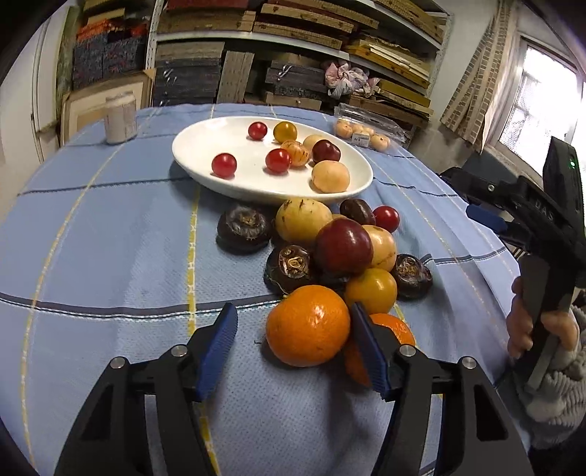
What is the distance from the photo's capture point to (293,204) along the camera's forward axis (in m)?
0.166

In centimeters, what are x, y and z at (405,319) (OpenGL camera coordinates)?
(9.3, -5.9, -16.6)

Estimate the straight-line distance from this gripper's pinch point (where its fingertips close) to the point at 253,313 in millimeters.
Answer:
31

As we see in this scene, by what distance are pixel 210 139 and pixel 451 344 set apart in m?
0.382

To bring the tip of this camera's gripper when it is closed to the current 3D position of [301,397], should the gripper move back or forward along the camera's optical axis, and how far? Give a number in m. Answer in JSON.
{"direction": "back", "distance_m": 0.019}

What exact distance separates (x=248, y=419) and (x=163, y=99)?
1459mm

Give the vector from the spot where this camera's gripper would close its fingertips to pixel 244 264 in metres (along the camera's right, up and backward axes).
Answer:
(-0.038, 0.023, -0.039)

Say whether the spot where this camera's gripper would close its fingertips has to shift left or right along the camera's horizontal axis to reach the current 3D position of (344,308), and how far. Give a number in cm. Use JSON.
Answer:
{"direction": "right", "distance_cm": 2.7}

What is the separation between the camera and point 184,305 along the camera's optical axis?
134 mm

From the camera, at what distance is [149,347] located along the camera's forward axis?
0.108 m

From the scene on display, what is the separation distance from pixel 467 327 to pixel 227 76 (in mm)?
1450

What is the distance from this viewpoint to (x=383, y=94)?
112.0 centimetres

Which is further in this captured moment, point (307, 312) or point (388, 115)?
point (388, 115)

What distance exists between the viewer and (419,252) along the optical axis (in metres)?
0.224

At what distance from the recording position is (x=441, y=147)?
1309 mm

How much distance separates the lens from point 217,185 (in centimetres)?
18.0

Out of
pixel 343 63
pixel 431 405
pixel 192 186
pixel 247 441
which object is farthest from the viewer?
pixel 343 63

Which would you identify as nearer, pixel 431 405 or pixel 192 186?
pixel 431 405

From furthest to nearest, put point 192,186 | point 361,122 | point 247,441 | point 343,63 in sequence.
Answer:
1. point 343,63
2. point 361,122
3. point 192,186
4. point 247,441

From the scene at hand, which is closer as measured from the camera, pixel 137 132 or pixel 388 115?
pixel 137 132

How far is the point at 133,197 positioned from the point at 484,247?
1.709 ft

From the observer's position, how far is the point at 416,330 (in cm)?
16.0

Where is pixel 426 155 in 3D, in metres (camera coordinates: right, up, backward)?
(1.051, 0.743, -1.447)

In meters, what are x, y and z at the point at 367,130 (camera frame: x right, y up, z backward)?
(0.177, 0.286, -0.469)

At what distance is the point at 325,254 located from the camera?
13.9cm

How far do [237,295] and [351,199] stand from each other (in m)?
0.132

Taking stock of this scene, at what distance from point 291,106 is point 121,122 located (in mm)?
1158
